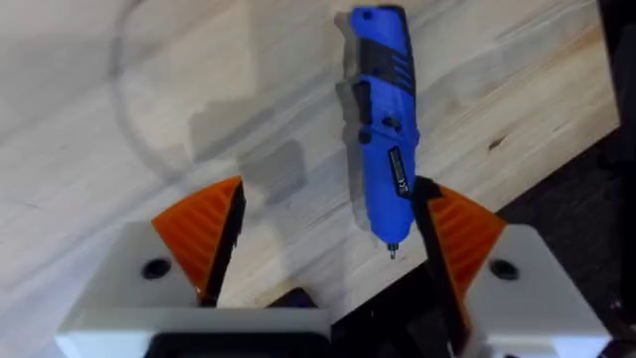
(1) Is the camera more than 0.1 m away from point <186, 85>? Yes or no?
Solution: yes
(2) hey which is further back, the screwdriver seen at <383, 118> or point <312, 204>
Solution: point <312, 204>
